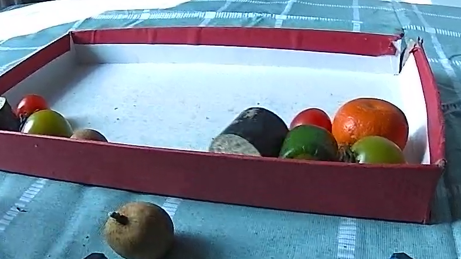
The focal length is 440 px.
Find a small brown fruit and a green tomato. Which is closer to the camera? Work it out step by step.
Small brown fruit: pixel (140, 229), depth ≈ 17.9 cm
Green tomato: pixel (46, 121), depth ≈ 24.2 cm
Comparison: 17.9 < 24.2
Closer: small brown fruit
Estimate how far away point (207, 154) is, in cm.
20.2
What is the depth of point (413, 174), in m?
0.189
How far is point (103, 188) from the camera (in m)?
0.236
